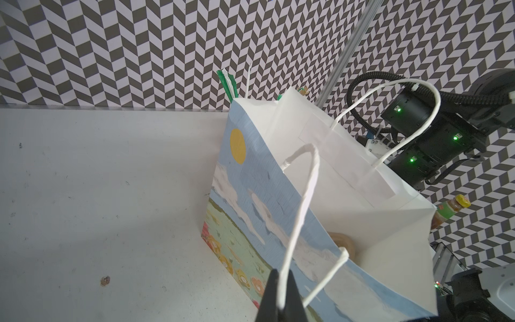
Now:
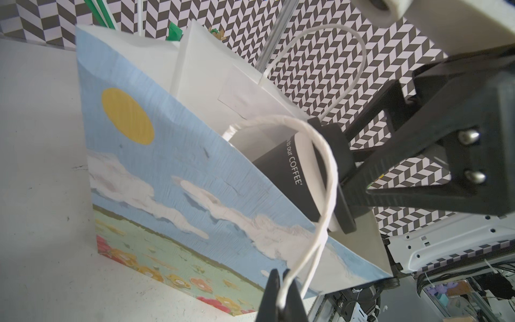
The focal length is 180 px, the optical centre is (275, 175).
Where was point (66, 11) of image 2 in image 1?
[197, 87]
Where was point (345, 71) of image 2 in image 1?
hidden
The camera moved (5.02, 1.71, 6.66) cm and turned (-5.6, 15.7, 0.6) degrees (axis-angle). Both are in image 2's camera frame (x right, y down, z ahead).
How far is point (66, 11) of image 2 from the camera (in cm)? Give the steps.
Same point in image 1: (197, 87)
Lens distortion: small, but non-square pixels can throw off triangulation
Depth by eye ≈ 36.2 cm
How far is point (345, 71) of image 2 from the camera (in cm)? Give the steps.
Same point in image 1: hidden, so can't triangulate
Depth by eye ≈ 64.5 cm
